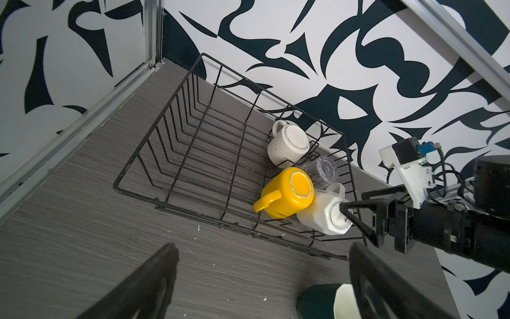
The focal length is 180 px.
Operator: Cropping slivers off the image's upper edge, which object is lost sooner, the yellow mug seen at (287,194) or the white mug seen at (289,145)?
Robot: the white mug
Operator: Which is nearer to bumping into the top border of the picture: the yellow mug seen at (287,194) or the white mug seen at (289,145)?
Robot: the white mug
